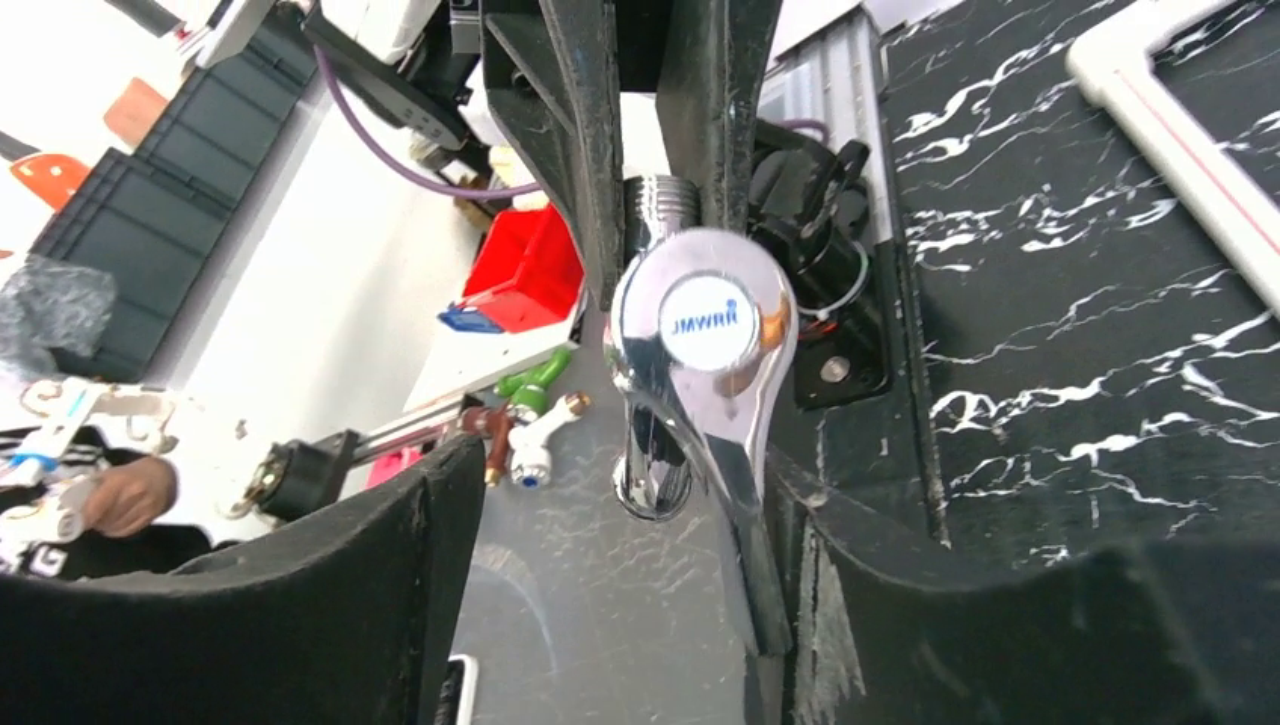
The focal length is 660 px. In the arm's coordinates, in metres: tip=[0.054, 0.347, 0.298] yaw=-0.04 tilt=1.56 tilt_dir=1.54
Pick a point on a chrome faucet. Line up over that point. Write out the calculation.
Chrome faucet: pixel (699, 336)
Going straight down, the gripper lands at: (1000, 676)
Offset right in the image ≈ 0.048 m (measured parallel to the ground, though from here the point appears left of the landing spot)
Offset up in the image ≈ -0.014 m (measured parallel to the ground, though from here the point appears above the landing spot)
Image right, in the arm's axes = (cos(yaw), sin(yaw)) = (cos(-0.04), sin(-0.04)) = (0.999, -0.040)
Image up, in the arm's axes = (-sin(yaw), cos(yaw)) = (0.040, 0.999)
Move = offset right × image right + offset up × image up = 0.048 × (0.999, -0.040) + (-0.014) × (0.040, 0.999) = (0.047, -0.016) m
Target = tip + move = (0.054, 0.347) + (0.047, -0.016) = (0.101, 0.331) m
Distance to move = √(0.047² + (-0.016)²) = 0.050 m
Already lined up (within 0.02 m)? 0.050 ≥ 0.02, so no
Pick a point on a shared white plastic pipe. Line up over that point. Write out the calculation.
Shared white plastic pipe: pixel (1108, 56)
Going straight down, the gripper lands at: (1000, 676)
Offset right in the image ≈ 0.187 m
Offset up in the image ≈ 0.312 m
Image right, in the arm's axes = (cos(yaw), sin(yaw)) = (cos(-0.04), sin(-0.04)) = (0.999, -0.040)
Image up, in the arm's axes = (-sin(yaw), cos(yaw)) = (0.040, 0.999)
Move = offset right × image right + offset up × image up = 0.187 × (0.999, -0.040) + 0.312 × (0.040, 0.999) = (0.199, 0.304) m
Target = tip + move = (0.054, 0.347) + (0.199, 0.304) = (0.253, 0.651) m
Distance to move = √(0.199² + 0.304²) = 0.363 m
Already lined up (within 0.02 m)? 0.363 ≥ 0.02, so no
